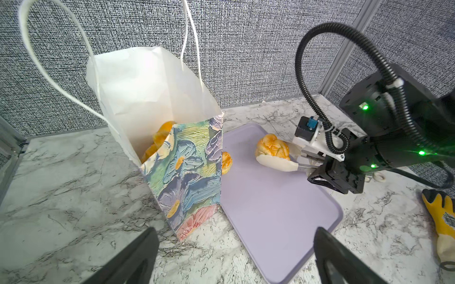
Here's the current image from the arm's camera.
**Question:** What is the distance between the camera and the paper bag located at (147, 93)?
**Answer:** approximately 0.312 metres

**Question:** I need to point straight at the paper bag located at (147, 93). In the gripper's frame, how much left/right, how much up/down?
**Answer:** left 0.167 metres, then up 0.034 metres

